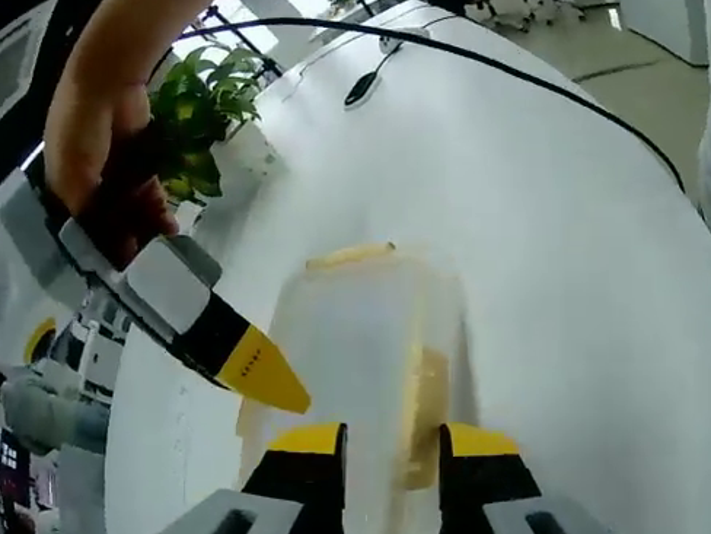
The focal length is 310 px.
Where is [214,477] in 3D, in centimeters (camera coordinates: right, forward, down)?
(-16.3, 25.4, 22.4)

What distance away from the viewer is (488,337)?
0.587 ft

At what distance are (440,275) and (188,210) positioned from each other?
86.8 cm

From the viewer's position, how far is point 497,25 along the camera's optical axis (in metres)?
1.878

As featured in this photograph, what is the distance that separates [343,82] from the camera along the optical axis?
2.172 ft

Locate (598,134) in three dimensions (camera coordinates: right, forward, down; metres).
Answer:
(0.212, 0.194, -0.124)

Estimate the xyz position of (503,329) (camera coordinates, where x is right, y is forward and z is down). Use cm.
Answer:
(9.3, 17.6, 3.9)

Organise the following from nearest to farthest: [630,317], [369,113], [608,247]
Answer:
[630,317] < [608,247] < [369,113]

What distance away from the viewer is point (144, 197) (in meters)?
0.150

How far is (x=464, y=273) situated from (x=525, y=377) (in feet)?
0.290

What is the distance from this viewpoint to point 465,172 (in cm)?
26.5

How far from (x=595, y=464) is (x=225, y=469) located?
324 mm

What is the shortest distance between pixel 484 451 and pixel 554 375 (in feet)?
0.323

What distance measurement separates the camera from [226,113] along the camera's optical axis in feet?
1.608

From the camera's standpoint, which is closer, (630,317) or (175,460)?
(630,317)

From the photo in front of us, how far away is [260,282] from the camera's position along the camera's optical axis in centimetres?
37.4

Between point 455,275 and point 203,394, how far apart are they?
1.094ft

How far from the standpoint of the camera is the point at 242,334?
0.367 feet

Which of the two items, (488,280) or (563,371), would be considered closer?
(563,371)

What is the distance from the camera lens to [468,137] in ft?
0.947

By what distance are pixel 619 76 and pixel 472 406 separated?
1.881m

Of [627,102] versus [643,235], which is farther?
[627,102]

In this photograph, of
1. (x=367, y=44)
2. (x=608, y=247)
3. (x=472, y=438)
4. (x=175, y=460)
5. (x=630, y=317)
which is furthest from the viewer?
(x=367, y=44)
